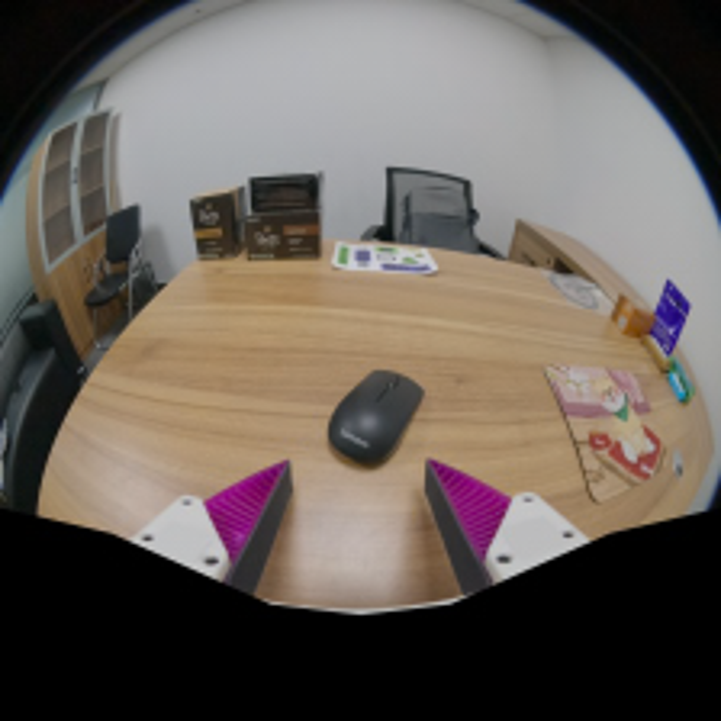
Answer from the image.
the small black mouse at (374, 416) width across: 6.0 cm.
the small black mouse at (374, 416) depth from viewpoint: 22.5 cm.
